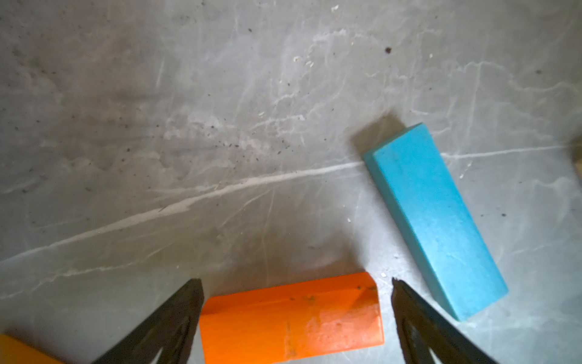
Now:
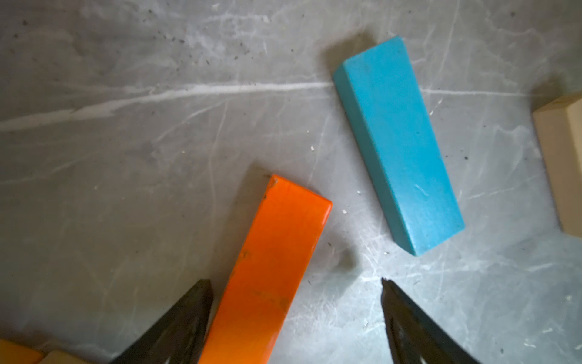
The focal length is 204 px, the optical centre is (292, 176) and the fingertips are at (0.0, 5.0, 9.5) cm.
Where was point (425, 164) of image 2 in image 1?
[458, 233]
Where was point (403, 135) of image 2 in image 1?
[435, 208]
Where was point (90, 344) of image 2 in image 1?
out of view
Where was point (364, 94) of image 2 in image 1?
[394, 178]
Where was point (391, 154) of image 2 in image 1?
[424, 228]
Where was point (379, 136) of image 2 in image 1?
[411, 212]
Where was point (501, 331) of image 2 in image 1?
out of view
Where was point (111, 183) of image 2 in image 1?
[188, 263]
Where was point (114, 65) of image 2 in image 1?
[188, 171]
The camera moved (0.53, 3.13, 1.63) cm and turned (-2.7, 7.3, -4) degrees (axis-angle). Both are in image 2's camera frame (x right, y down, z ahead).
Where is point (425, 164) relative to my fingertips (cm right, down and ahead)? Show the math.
Match in image 1: (458, 233)
Lens distortion: small
With the camera's turn undone = (458, 233) rotated by (2.7, -7.3, 4) degrees = (414, 228)
Disparity in y = 228 - 164 = 64 px
Pixels from centre = 228 - 176 = 52 px
Depth = (focal length * move down - pixels from centre * move ahead) / disparity = (204 * 3.13 - 52 * 1.63) / 64 = (638.52 - 84.76) / 64 = 553.76 / 64 = 8.7 cm
Right of the camera = (x - centre x) * depth / focal length = (425 - 292) * 8.7 / 204 = 5.7 cm
Down from the camera = (y - centre y) * depth / focal length = (164 - 176) * 8.7 / 204 = -0.5 cm
From the fingertips = (right, down, depth) - fingertips = (5.7, -0.5, 8.7) - (0.0, 5.0, 9.5) = (5.7, -5.5, -0.8) cm
Would the fingertips close on that exact spot? no
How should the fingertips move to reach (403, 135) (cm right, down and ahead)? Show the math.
Match in image 1: (435, 208)
Lens distortion: small
With the camera's turn undone = (435, 208) rotated by (2.7, -7.3, 4) degrees = (396, 204)
Disparity in y = 204 - 135 = 69 px
Pixels from centre = 204 - 176 = 28 px
Depth = (focal length * move down - pixels from centre * move ahead) / disparity = (204 * 3.13 - 28 * 1.63) / 69 = (638.52 - 45.64) / 69 = 592.88 / 69 = 8.6 cm
Right of the camera = (x - centre x) * depth / focal length = (403 - 292) * 8.6 / 204 = 4.7 cm
Down from the camera = (y - centre y) * depth / focal length = (135 - 176) * 8.6 / 204 = -1.7 cm
From the fingertips = (right, down, depth) - fingertips = (4.7, -1.7, 8.6) - (0.0, 5.0, 9.5) = (4.7, -6.7, -0.9) cm
Would the fingertips close on that exact spot? no
